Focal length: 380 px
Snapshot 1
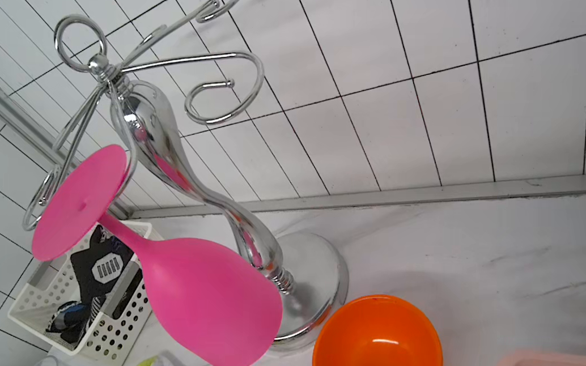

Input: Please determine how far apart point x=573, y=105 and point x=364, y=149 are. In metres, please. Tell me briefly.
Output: approx 0.21 meters
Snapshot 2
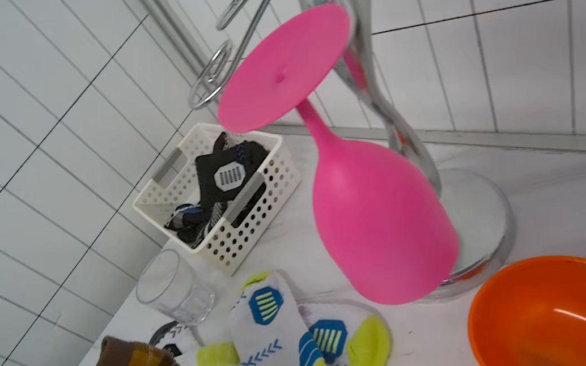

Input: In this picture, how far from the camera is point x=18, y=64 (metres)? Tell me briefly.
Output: About 0.60 meters.
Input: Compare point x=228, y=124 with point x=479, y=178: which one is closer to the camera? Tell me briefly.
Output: Point x=228, y=124 is closer.
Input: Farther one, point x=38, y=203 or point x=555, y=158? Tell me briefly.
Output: Probably point x=38, y=203.
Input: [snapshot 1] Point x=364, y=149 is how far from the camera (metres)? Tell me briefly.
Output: Approximately 0.50 meters.
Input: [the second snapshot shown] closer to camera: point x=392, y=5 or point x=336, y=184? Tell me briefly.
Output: That would be point x=336, y=184.
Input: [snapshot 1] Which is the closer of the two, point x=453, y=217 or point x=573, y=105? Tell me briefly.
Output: Point x=573, y=105, it seems.
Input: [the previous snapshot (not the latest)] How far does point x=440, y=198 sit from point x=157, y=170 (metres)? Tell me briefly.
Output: That's roughly 0.34 meters.
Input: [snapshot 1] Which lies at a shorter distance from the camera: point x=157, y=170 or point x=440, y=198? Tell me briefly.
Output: The closer one is point x=157, y=170.
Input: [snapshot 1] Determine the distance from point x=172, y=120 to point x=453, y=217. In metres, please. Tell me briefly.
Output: I'd say 0.32 meters.
